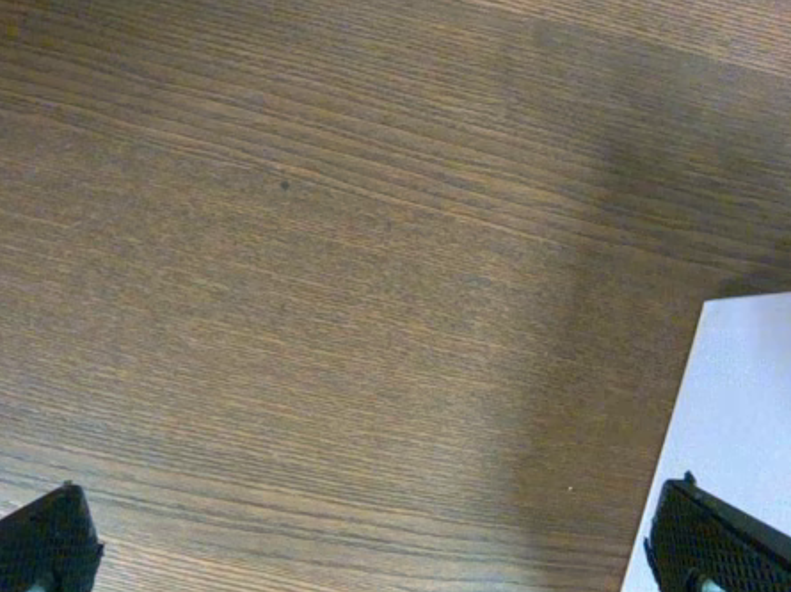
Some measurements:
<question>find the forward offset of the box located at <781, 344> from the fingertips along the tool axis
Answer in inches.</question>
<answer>approximately 4.4 inches</answer>
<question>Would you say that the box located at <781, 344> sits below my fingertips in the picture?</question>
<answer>no</answer>
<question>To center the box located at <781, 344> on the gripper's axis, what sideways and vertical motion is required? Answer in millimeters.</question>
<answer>right 148 millimeters, then down 31 millimeters</answer>
